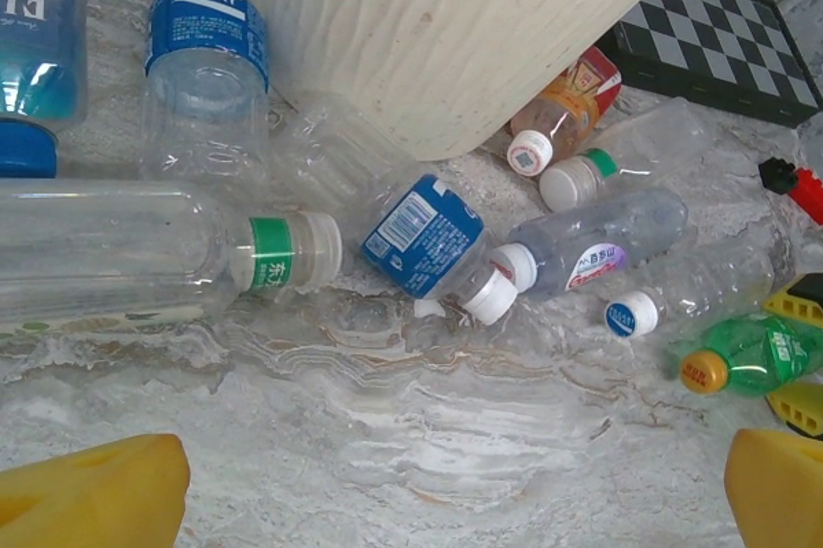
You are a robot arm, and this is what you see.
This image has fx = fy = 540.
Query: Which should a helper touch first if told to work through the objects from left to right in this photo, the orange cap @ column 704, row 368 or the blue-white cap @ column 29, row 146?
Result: The blue-white cap
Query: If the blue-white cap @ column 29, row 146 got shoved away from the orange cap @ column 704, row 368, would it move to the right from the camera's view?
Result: No
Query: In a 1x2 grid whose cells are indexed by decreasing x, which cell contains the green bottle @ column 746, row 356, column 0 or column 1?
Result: Column 0
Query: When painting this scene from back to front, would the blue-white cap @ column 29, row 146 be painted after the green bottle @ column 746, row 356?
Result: Yes
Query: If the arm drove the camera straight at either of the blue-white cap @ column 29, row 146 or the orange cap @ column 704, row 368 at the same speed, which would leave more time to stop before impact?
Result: The orange cap
